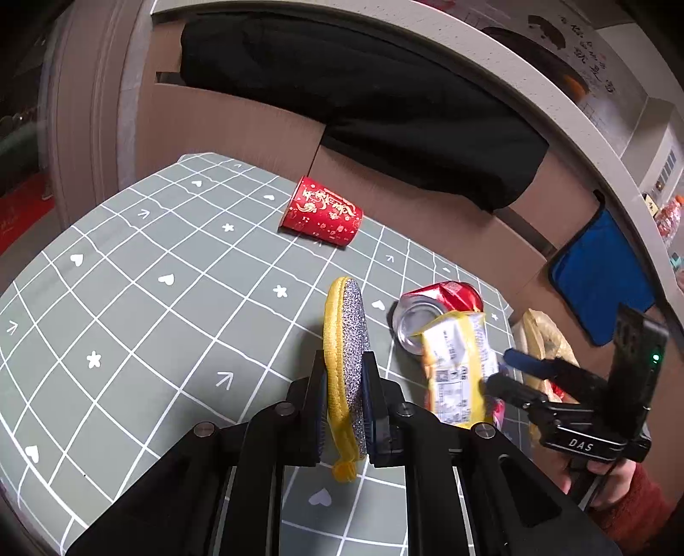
Input: I need to know: is the spot at 266,209 nearer the camera than the spot at 369,226 is? Return a boolean.
Output: True
Input: need distance the spot at 231,415 to the spot at 552,322
No need to be exact. Tell me briefly.
Output: Best guess: 55 centimeters.
Input: What's the camera's distance to the spot at 231,415? No need to be exact. Tell me briefly.
Output: 15 centimeters.
Input: Which sits closer to the camera, the spot at 488,125 or the spot at 552,322, in this frame? Answer in a sentence.
Output: The nearer one is the spot at 488,125.
Input: Please tell me the depth of the spot at 311,136 as seen from the camera. No need to be exact. Tell me briefly.
Output: About 36 centimeters from the camera.
Input: distance camera the spot at 163,179
No need to be exact. Tell me briefly.
Output: Close to 27 centimeters.
Input: I'm wondering how far the spot at 488,125 is from the spot at 369,226. No need to be exact. Tell me briefly.
Output: approx 24 centimeters
Input: How far would I have to move to get from the spot at 311,136 to the spot at 266,209 in a straight line? No need to be exact. Tell me briefly.
Output: Roughly 15 centimeters in a straight line.
